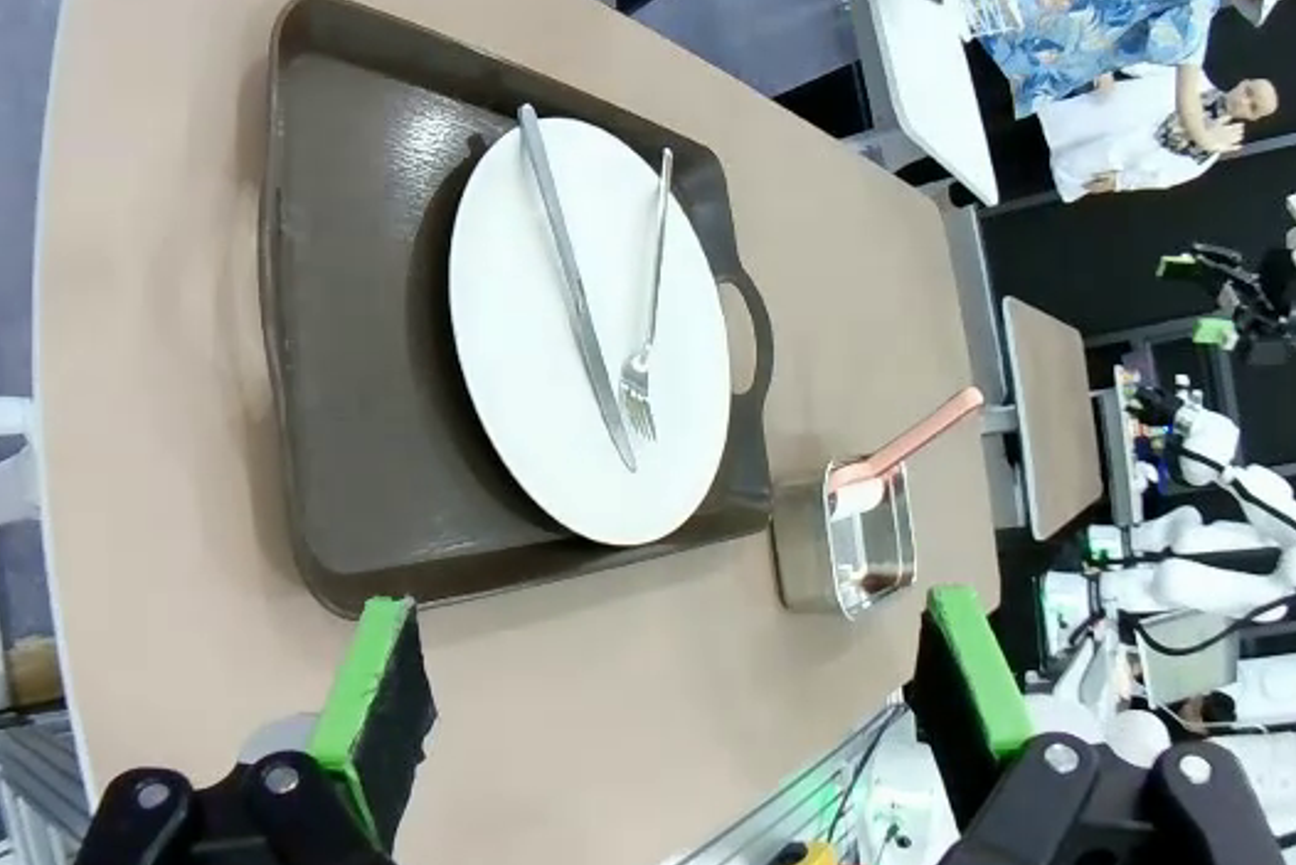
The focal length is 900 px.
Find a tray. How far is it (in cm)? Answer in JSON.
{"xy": [405, 503], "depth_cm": 40.9}
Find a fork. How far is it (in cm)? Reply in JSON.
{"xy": [636, 373], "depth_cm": 55.4}
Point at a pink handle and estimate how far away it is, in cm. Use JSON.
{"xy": [969, 397], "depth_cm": 68.0}
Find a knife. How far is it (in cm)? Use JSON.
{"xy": [575, 294], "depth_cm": 50.6}
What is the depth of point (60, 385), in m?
0.281
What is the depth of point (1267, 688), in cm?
348.7
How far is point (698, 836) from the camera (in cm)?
54.0
